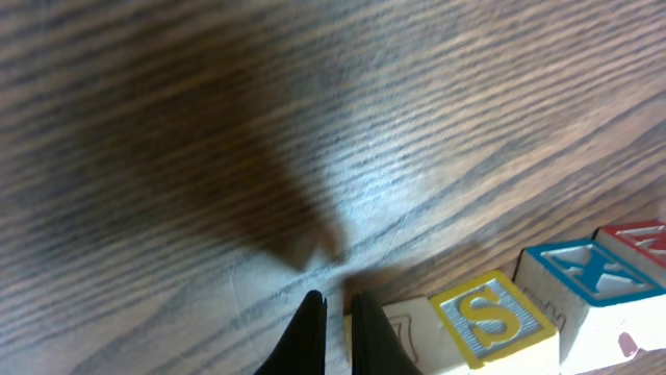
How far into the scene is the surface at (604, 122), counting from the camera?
10.4 centimetres
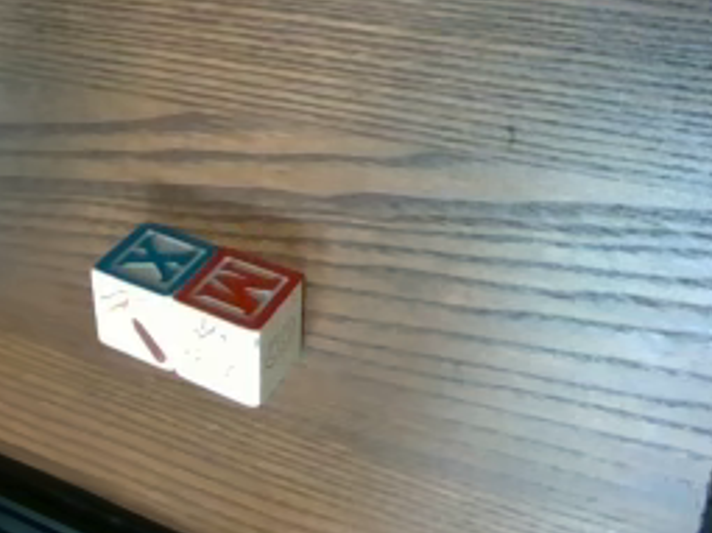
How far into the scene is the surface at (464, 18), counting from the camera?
21.0 centimetres
